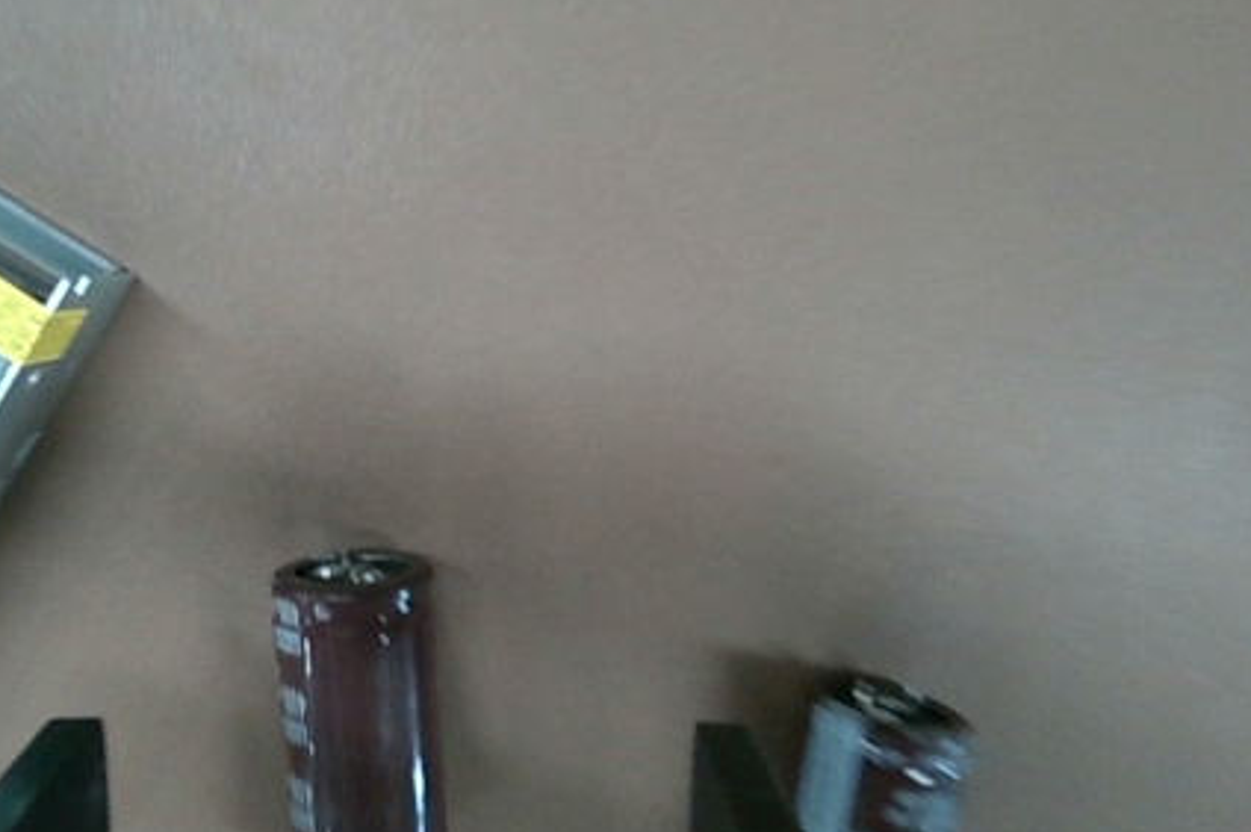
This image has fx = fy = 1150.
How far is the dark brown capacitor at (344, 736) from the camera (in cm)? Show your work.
Actual size ≈ 2.7 cm
Edges: (288, 741), (438, 730)
Size in pixels = √((438 - 288)² + (741 - 730)²) = 150 px
Depth = focal length · actual size / size in pixels = 1150 · 2.7 / 150 = 20.7 cm
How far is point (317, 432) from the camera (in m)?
0.222
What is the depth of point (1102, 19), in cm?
21.7
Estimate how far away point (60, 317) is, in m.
0.186
